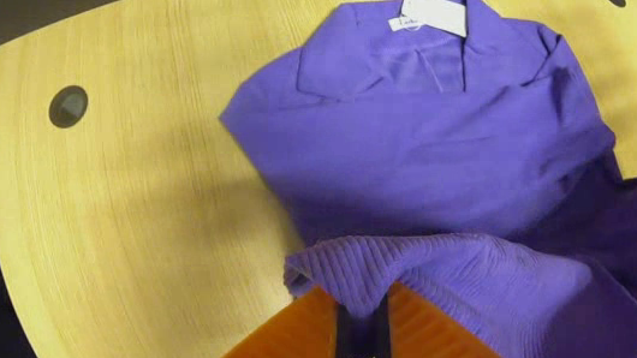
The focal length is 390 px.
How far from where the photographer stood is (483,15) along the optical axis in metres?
0.425

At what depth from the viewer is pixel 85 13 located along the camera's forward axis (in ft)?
1.404

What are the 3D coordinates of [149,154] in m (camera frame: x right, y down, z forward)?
(-0.189, -0.026, 0.401)

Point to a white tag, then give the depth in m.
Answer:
[432,12], 0.428 m

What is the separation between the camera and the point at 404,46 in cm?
41.4

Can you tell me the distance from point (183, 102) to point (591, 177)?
49.9cm

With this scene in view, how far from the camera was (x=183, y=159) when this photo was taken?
0.400 metres

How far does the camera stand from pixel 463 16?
1.407 feet

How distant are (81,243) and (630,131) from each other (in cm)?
73.7

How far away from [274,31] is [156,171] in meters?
0.231

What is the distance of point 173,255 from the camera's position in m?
0.377

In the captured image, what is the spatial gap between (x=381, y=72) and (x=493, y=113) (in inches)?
5.49

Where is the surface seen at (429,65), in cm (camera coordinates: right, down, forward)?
(12.7, -14.7, 41.1)

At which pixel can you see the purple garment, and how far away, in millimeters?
[426, 147], 391 millimeters

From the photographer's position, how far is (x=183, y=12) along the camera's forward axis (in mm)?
434

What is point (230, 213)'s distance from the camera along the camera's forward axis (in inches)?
15.28
